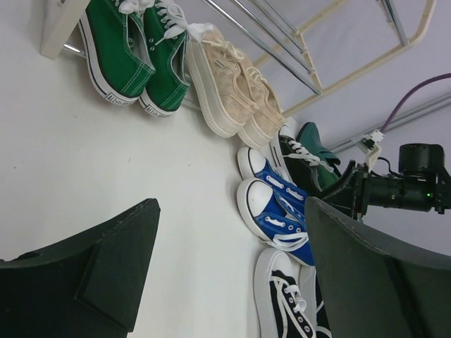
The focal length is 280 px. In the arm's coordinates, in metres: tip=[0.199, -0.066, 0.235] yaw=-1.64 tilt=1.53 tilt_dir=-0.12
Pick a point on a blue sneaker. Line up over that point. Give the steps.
Blue sneaker: pixel (270, 216)
Spot straight below the gripper: (68, 278)
Gap right in the picture ≈ 0.287 m
Gap up in the picture ≈ 0.156 m
Picture right, in the arm's axes = (cos(yaw), sin(yaw)) = (cos(-1.64), sin(-1.64)) = (-0.069, -0.998)
Picture up, in the arm's axes = (-sin(yaw), cos(yaw)) = (0.998, -0.069)
Move = gap right * picture right + gap up * picture up = 0.287 * (-0.069, -0.998) + 0.156 * (0.998, -0.069) = (0.136, -0.297) m
New position = tip + move = (0.199, -0.066) + (0.136, -0.297) = (0.335, -0.363) m
Distance to move = sqrt(0.136^2 + (-0.297)^2) = 0.327 m
Lined up before moving (within 0.02 m)? 0.327 >= 0.02, so no
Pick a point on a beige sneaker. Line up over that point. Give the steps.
Beige sneaker: pixel (220, 79)
Spot straight below the gripper: (68, 278)
Gap right in the picture ≈ 0.104 m
Gap up in the picture ≈ 0.337 m
Picture right, in the arm's axes = (cos(yaw), sin(yaw)) = (cos(-1.64), sin(-1.64)) = (-0.069, -0.998)
Picture up, in the arm's axes = (-sin(yaw), cos(yaw)) = (0.998, -0.069)
Move = gap right * picture right + gap up * picture up = 0.104 * (-0.069, -0.998) + 0.337 * (0.998, -0.069) = (0.329, -0.127) m
New position = tip + move = (0.199, -0.066) + (0.329, -0.127) = (0.528, -0.193) m
Distance to move = sqrt(0.329^2 + (-0.127)^2) = 0.353 m
Lined up before moving (within 0.02 m)? 0.353 >= 0.02, so no
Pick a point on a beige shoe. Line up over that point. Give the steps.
Beige shoe: pixel (261, 128)
Spot straight below the gripper: (68, 278)
Gap right in the picture ≈ 0.227 m
Gap up in the picture ≈ 0.311 m
Picture right, in the arm's axes = (cos(yaw), sin(yaw)) = (cos(-1.64), sin(-1.64)) = (-0.069, -0.998)
Picture up, in the arm's axes = (-sin(yaw), cos(yaw)) = (0.998, -0.069)
Move = gap right * picture right + gap up * picture up = 0.227 * (-0.069, -0.998) + 0.311 * (0.998, -0.069) = (0.295, -0.248) m
New position = tip + move = (0.199, -0.066) + (0.295, -0.248) = (0.494, -0.314) m
Distance to move = sqrt(0.295^2 + (-0.248)^2) = 0.385 m
Lined up before moving (within 0.02 m)? 0.385 >= 0.02, so no
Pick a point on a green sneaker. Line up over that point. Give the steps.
Green sneaker: pixel (110, 24)
Spot straight below the gripper: (68, 278)
Gap right in the picture ≈ -0.078 m (measured parallel to the ground, though from here the point appears right of the landing spot)
Gap up in the picture ≈ 0.275 m
Picture right, in the arm's axes = (cos(yaw), sin(yaw)) = (cos(-1.64), sin(-1.64)) = (-0.069, -0.998)
Picture up, in the arm's axes = (-sin(yaw), cos(yaw)) = (0.998, -0.069)
Move = gap right * picture right + gap up * picture up = -0.078 * (-0.069, -0.998) + 0.275 * (0.998, -0.069) = (0.280, 0.059) m
New position = tip + move = (0.199, -0.066) + (0.280, 0.059) = (0.479, -0.007) m
Distance to move = sqrt(0.280^2 + 0.059^2) = 0.286 m
Lined up before moving (within 0.02 m)? 0.286 >= 0.02, so no
